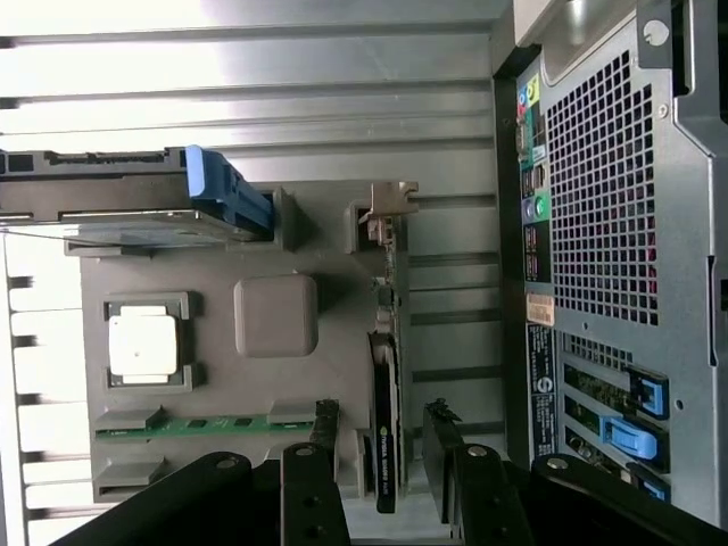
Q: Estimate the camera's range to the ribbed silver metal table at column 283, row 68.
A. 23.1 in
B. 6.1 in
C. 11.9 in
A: C. 11.9 in
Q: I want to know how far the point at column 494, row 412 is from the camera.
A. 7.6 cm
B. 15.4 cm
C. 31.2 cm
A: C. 31.2 cm
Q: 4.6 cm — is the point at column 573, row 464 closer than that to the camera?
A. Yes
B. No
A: B. No
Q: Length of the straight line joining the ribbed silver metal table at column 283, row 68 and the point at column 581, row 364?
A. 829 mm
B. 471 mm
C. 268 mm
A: C. 268 mm
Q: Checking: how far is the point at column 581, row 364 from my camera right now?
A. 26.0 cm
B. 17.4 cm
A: A. 26.0 cm
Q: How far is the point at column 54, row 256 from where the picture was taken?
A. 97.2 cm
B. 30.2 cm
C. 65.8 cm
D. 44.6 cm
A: B. 30.2 cm
